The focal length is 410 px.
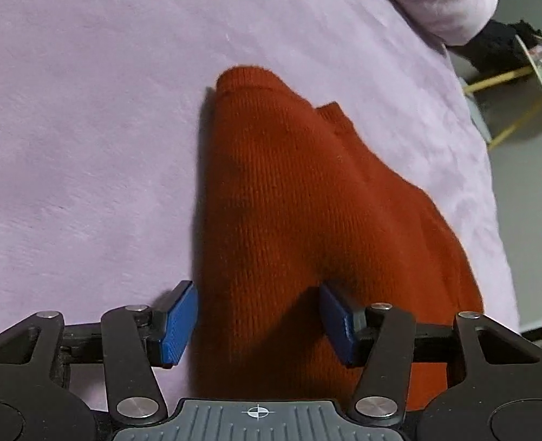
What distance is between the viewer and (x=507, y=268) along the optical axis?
51.5 cm

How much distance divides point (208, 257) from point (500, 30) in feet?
7.733

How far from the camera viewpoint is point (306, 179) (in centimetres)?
16.4

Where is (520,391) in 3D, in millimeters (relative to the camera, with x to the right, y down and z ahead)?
(47, 33, 60)

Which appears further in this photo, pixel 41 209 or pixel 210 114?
pixel 210 114

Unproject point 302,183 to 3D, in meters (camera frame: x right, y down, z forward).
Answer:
(0.013, -0.015, 0.163)

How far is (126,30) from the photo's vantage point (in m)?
0.186

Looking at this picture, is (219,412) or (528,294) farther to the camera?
(528,294)

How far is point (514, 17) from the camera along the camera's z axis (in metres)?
1.994

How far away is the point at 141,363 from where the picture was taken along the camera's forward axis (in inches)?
3.01

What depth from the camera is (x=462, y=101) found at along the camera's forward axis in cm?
64.2

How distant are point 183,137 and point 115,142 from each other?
0.122 feet

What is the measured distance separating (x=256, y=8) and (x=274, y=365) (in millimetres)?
258

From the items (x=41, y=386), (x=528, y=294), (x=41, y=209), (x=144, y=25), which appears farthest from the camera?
(x=528, y=294)

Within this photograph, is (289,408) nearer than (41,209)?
Yes

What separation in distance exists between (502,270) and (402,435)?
0.523 m

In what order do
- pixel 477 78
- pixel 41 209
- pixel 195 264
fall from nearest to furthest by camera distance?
1. pixel 41 209
2. pixel 195 264
3. pixel 477 78

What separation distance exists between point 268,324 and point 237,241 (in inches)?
1.32

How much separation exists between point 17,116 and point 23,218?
0.139 ft

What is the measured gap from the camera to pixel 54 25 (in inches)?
6.11

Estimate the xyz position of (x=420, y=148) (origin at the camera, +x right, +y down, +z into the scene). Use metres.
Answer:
(0.161, -0.075, 0.408)

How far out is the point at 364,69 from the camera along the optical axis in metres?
0.380

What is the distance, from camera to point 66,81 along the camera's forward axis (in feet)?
0.502
